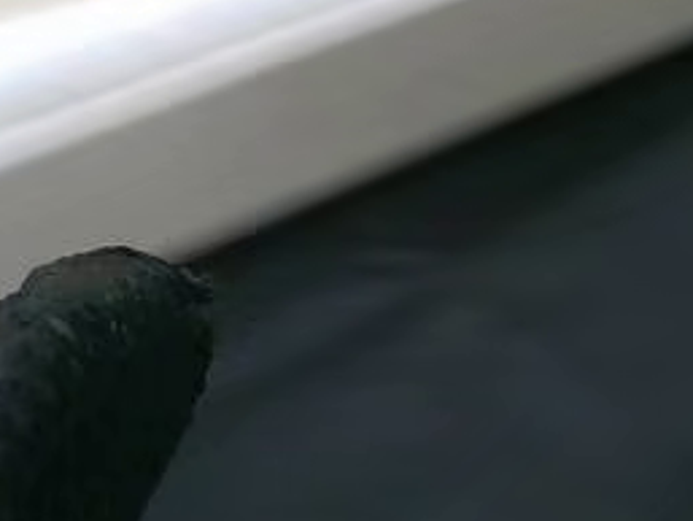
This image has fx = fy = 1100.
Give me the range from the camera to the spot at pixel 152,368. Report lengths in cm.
Roughly 8.9 cm from the viewpoint.

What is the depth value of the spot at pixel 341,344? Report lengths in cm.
The depth is 20.0 cm.

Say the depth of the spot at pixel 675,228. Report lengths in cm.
The camera is 21.3 cm from the spot at pixel 675,228.

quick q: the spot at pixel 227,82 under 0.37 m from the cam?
yes

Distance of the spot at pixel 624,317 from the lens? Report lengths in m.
0.201 m.

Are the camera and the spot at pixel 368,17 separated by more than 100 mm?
yes

